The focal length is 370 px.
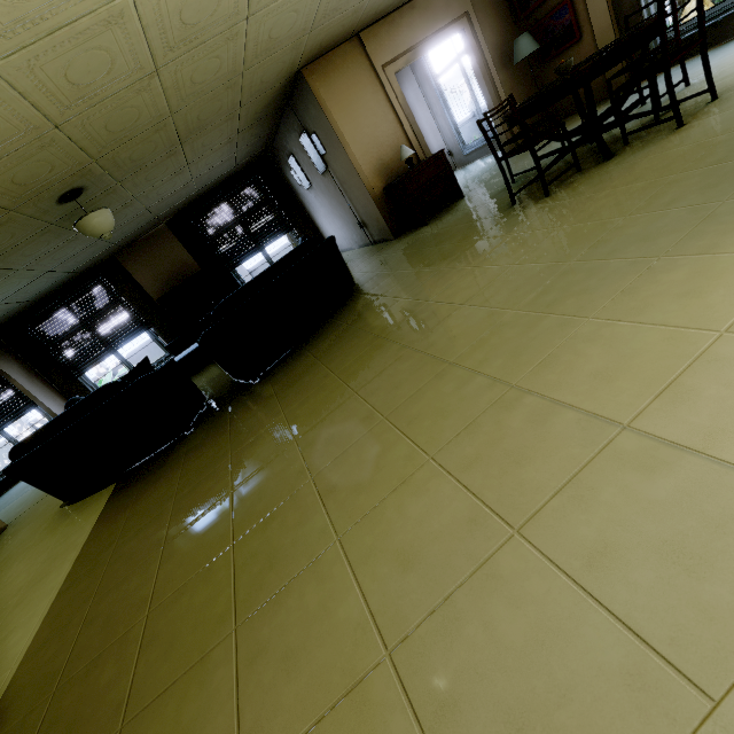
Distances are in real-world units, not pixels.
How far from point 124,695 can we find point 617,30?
8591 millimetres

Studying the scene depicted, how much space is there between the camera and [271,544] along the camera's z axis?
1688mm

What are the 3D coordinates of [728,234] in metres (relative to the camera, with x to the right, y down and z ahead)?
(1.62, -0.59, 1.64)

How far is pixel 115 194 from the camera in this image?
17.3ft

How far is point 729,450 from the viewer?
0.96m

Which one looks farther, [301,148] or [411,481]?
[301,148]

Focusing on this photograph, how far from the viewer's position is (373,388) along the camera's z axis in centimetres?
237

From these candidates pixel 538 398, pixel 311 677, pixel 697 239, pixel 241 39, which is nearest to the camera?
pixel 311 677

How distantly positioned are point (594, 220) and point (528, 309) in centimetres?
104

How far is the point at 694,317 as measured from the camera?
1374mm

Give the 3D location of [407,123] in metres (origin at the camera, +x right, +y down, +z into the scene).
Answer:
(0.67, -4.01, 6.03)

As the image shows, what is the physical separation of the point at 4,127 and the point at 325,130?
4.27 meters

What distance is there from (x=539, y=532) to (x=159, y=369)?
154 inches

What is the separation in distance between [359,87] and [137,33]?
379 centimetres

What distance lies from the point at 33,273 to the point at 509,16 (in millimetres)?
9159

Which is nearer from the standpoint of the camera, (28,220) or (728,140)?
(728,140)

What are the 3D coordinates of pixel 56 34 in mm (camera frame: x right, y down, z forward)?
(-2001, -2142, 2367)

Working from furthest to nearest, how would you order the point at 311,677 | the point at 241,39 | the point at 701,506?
the point at 241,39 > the point at 311,677 > the point at 701,506

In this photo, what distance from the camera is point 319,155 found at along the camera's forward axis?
6.61 m

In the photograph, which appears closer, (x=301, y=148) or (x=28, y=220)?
(x=28, y=220)

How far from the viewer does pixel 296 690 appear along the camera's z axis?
108 centimetres

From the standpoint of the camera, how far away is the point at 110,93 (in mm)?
3219

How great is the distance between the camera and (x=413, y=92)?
30.5 feet
